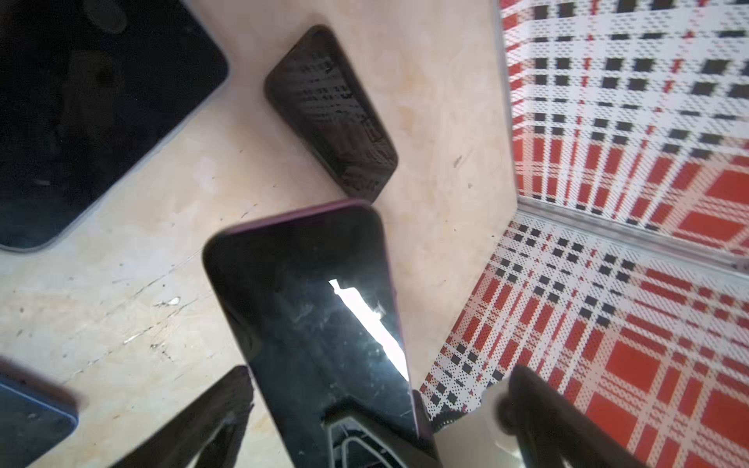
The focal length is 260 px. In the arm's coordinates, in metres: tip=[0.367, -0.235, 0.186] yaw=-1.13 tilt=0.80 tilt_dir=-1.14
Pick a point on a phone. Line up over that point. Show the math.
Phone: pixel (308, 324)
Spot straight below the gripper: (328, 337)
Error right in the picture ≈ -0.005 m
Error up in the picture ≈ 0.007 m
Picture right, in the arm's axes = (cos(yaw), sin(yaw)) = (cos(-1.13), sin(-1.13)) = (0.427, -0.904)
Picture up, in the arm's axes = (-sin(yaw), cos(yaw)) = (0.904, 0.427)
Move = error right × picture right + error up × picture up = -0.005 × (0.427, -0.904) + 0.007 × (0.904, 0.427) = (0.004, 0.008) m
Target = tip + move = (0.367, -0.235) + (0.004, 0.008) = (0.371, -0.227) m
Distance to move = √(0.004² + 0.008²) = 0.009 m
Already lined up (within 0.02 m)? 0.009 < 0.02, so yes
